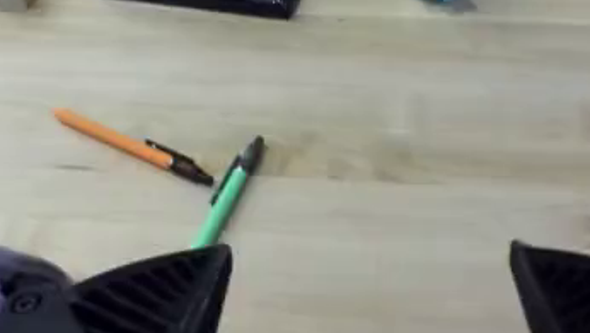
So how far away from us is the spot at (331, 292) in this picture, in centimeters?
37.6 centimeters
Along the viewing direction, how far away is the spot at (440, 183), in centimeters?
42.0 centimeters
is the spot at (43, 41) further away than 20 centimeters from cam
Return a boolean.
true
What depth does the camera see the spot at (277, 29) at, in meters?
0.544 meters
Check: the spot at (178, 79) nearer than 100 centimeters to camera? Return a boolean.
true
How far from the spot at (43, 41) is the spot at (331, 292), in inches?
13.7 inches
